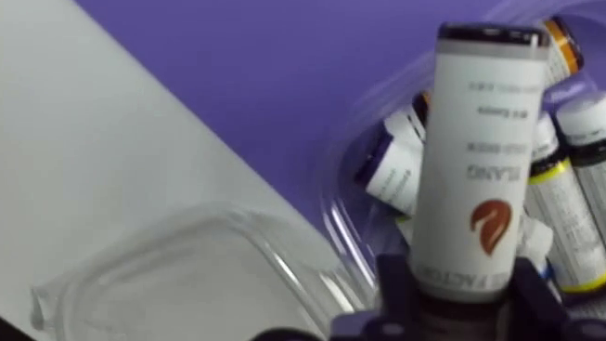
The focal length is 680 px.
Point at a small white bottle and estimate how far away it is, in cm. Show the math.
Location: (493, 58)
Endpoints: (460, 302), (496, 25)
Size in pixels = √((496 - 460)² + (302 - 25)²) = 279 px
Real size ≈ 6.1 cm
Depth = focal length × real size / size in pixels = 680 × 6.1 / 279 = 14.9 cm
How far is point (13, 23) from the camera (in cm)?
28.4
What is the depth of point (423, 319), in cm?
16.0
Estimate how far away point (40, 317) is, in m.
0.334
